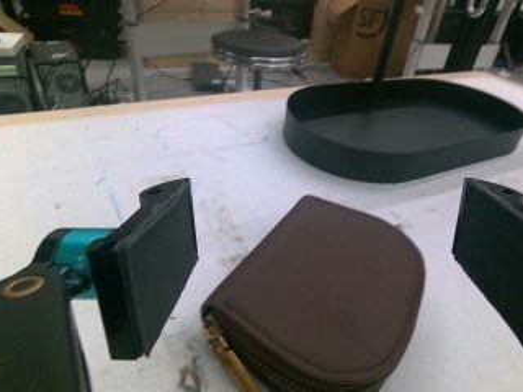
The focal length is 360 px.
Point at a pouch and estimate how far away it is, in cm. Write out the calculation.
Position in the image: (319, 301)
Endpoints: (257, 247), (389, 373)
Apparent span = √((389 − 257)² + (373 − 247)²) = 182 px
Physical span ≈ 8.3 cm
Depth = focal length × physical span ÷ apparent span = 360 × 8.3 ÷ 182 = 16.4 cm
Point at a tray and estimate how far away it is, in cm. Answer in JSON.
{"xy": [404, 126], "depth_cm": 41.1}
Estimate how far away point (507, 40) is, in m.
3.447
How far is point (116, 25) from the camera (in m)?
2.217
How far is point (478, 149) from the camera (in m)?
0.342
